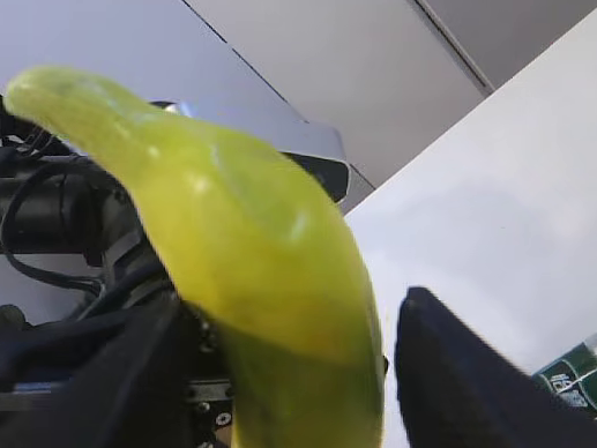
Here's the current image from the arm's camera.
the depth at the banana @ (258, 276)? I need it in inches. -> About 4.1 in.
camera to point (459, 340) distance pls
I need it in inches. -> Roughly 3.7 in from the viewpoint.
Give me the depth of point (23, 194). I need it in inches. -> Depth: 11.9 in.
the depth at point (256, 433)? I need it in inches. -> It's 4.7 in away.
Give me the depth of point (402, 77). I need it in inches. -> Around 46.7 in.
